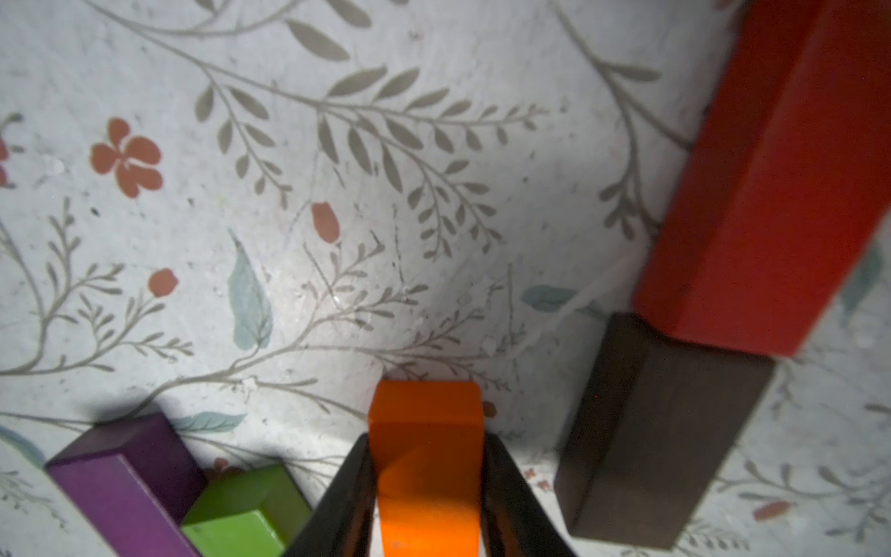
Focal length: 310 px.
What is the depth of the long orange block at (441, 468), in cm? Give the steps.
True span ≈ 2.8 cm
Edge pixels: (375, 468), (481, 468)
Apparent span = 481 − 375 = 106 px
Distance = focal length × true span / apparent span = 310 × 2.8 / 106 = 8.2 cm
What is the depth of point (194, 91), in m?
0.068
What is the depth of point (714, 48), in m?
0.060
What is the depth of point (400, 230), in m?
0.075
